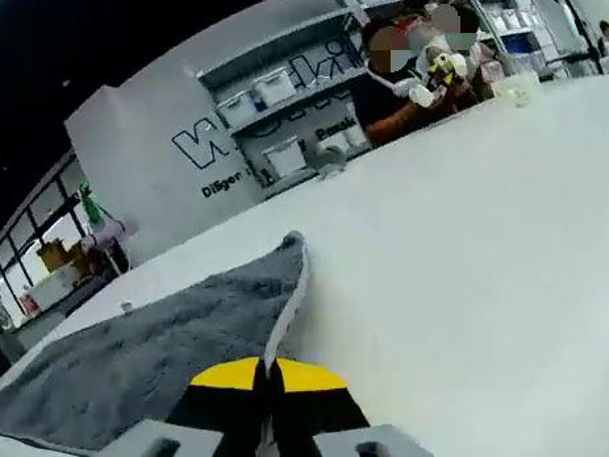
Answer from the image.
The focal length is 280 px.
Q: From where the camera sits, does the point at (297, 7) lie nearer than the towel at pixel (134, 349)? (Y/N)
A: N
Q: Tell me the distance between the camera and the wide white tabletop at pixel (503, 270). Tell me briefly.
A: 0.5 ft, roughly.
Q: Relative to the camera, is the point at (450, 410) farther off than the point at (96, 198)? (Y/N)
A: N
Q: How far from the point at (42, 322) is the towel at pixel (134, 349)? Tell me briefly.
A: Roughly 8.1 ft in a straight line.
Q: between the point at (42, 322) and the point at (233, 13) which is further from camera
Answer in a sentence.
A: I think the point at (233, 13).
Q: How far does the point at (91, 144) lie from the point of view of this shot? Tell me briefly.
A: Close to 8.0 ft.
